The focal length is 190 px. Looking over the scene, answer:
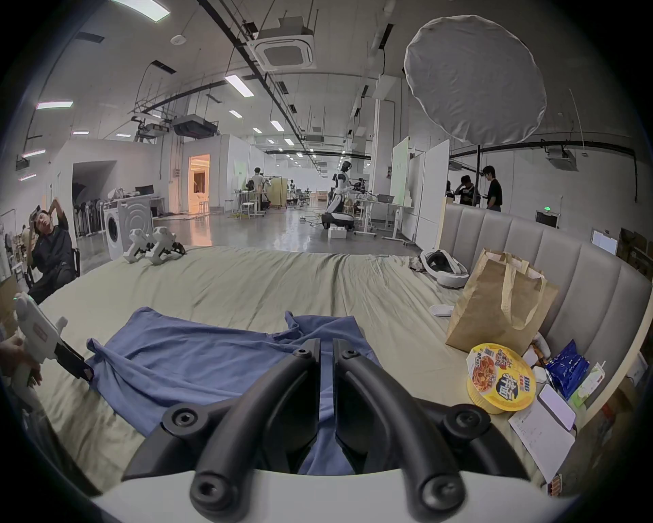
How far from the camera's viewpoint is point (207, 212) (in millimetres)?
5985

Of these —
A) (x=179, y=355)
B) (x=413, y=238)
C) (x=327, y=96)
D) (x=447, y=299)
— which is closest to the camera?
(x=179, y=355)

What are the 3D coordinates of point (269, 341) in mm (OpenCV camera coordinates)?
(-126, 175, 395)

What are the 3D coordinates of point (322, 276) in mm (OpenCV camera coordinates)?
(-17, 58, 748)

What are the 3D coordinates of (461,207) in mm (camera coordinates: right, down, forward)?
(697, -283, 822)

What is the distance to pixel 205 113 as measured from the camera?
14.980 ft

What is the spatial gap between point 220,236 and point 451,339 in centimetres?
398.5

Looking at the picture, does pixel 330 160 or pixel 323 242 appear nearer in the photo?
pixel 323 242

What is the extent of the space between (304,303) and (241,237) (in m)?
3.319

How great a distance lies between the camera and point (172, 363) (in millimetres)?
276

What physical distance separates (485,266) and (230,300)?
66.2 cm

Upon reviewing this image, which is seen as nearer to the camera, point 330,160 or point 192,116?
point 192,116

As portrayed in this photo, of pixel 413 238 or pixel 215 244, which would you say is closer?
pixel 215 244

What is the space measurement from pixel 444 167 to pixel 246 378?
3027mm

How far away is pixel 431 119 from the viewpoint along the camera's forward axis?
34.04 inches

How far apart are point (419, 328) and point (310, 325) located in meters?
0.295

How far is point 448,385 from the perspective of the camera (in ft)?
0.957

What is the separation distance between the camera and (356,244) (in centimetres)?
335.8

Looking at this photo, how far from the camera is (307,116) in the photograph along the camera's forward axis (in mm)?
6099

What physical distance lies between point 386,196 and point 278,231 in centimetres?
232.9

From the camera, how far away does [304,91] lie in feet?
16.072

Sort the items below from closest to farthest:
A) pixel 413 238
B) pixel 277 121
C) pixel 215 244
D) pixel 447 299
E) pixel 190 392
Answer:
pixel 190 392
pixel 447 299
pixel 215 244
pixel 413 238
pixel 277 121

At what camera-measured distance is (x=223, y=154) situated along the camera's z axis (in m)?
5.609
